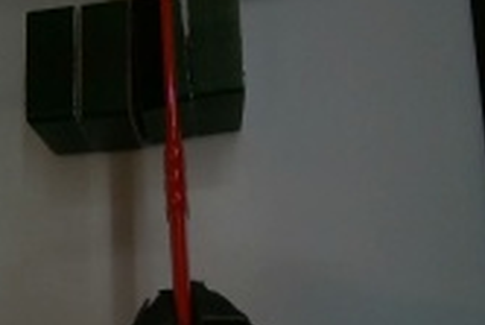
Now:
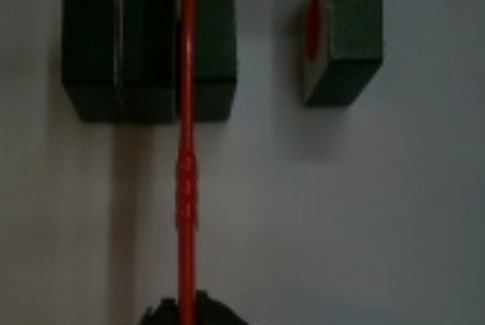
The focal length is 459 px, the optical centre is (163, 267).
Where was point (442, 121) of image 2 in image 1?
[410, 107]
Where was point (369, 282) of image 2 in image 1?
[347, 277]
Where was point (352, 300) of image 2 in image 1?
[331, 296]
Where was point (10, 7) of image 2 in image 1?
out of view
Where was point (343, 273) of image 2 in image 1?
[320, 271]
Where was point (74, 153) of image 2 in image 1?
[52, 187]
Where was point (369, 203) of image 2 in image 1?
[342, 198]
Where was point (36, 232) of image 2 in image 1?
[21, 266]
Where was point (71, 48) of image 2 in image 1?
[34, 89]
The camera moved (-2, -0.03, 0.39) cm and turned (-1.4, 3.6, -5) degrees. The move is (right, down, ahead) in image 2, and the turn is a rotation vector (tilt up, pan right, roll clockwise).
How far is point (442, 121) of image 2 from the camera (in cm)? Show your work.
In image 1: (410, 107)
Lens distortion: small, but non-square pixels can throw off triangulation
Depth by eye ≈ 17.6 cm
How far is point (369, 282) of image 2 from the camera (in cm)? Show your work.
In image 1: (347, 277)
Lens distortion: small
With the camera's turn undone = (347, 277) rotated by (1.4, -3.6, 5) degrees = (313, 280)
Parallax in x = 313 − 369 = -56 px
Pixels from centre = 313 − 163 = 150 px
Depth = (focal length × move right − pixels from centre × move ahead) ÷ parallax = (459 × (-2) − 150 × 0.39) ÷ (-56) = (-918 − 58.5) ÷ (-56) = -976.5 ÷ (-56) = 17.4 cm
